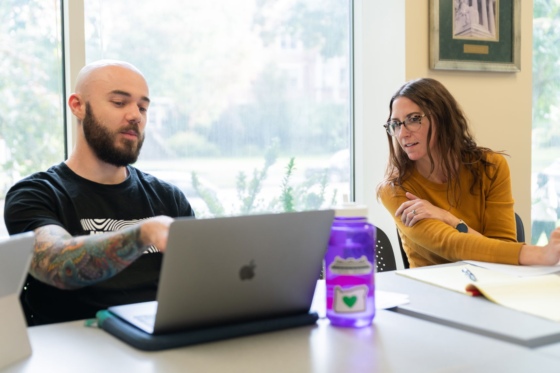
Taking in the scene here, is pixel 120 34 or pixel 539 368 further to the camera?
pixel 120 34

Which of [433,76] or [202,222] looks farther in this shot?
[433,76]

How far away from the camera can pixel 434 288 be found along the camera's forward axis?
1.20m

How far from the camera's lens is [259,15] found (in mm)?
2598

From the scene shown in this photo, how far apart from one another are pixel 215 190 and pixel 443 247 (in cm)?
126

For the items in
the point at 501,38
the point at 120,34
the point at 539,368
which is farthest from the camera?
the point at 501,38

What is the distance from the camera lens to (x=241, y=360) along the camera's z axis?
78 centimetres

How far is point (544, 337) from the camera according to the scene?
84 cm

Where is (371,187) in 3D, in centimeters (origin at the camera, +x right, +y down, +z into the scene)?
(49, 1, 280)

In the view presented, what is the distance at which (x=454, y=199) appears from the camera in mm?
1989

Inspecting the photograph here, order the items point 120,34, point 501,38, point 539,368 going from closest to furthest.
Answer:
point 539,368, point 120,34, point 501,38

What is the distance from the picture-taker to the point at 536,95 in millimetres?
3180

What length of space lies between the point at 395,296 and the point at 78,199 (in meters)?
0.89

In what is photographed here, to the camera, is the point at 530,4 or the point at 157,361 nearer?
the point at 157,361

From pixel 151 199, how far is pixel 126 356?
0.89 meters

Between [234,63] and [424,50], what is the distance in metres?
0.92

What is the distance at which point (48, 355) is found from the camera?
0.80 meters

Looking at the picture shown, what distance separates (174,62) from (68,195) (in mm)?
1135

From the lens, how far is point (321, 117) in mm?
2816

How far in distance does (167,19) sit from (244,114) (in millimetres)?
569

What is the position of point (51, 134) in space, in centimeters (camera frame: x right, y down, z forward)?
(-92, -21, 212)

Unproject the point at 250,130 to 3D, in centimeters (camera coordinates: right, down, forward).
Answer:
(-15, -28, 263)

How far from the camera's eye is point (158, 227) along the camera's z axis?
0.89 m
